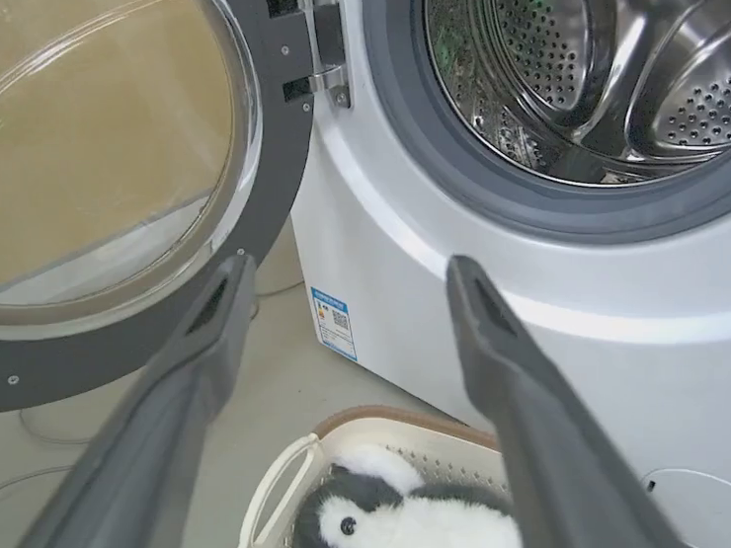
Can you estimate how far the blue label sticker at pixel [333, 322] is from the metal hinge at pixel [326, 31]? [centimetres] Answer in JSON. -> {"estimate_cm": 38.8}
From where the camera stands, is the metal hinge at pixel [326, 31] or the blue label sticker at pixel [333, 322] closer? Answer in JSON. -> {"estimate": "metal hinge"}
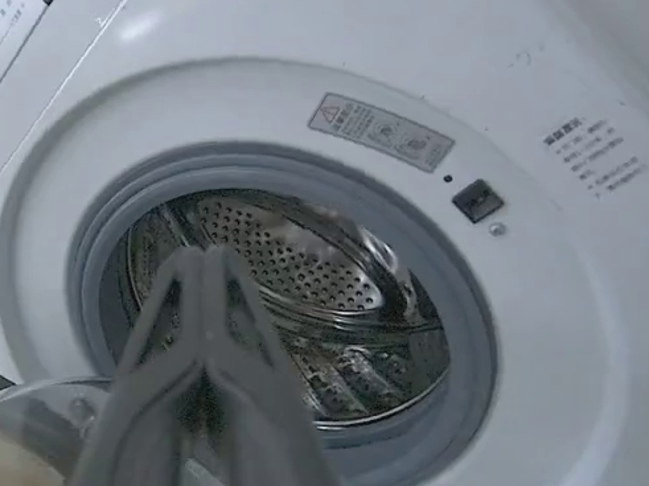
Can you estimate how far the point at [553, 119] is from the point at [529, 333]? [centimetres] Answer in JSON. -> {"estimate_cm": 15.7}
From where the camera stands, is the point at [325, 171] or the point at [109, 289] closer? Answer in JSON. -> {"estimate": "point at [325, 171]"}
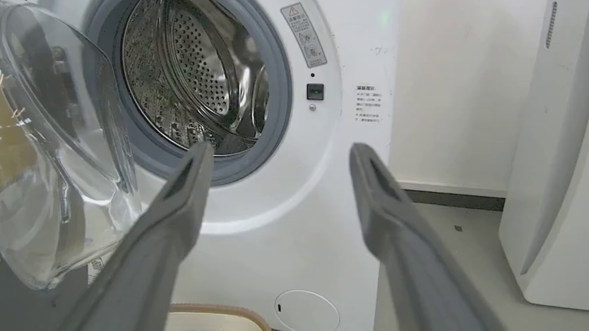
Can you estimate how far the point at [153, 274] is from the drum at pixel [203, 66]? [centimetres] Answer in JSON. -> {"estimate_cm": 86.9}
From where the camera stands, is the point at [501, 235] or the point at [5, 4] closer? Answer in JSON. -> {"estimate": "point at [5, 4]"}
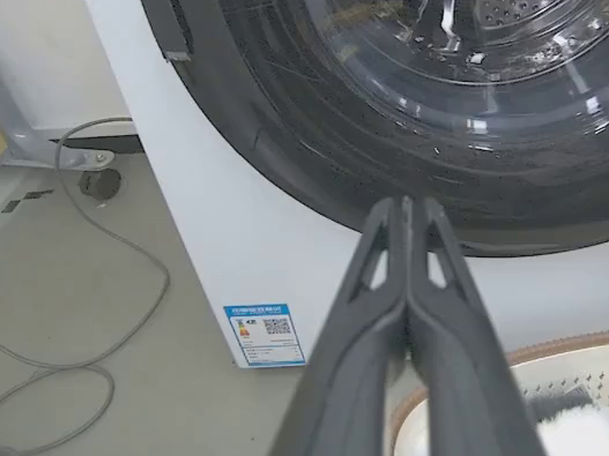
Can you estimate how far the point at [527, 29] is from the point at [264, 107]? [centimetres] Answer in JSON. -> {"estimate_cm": 21.3}
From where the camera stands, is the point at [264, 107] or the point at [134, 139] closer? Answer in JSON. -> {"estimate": "point at [264, 107]"}
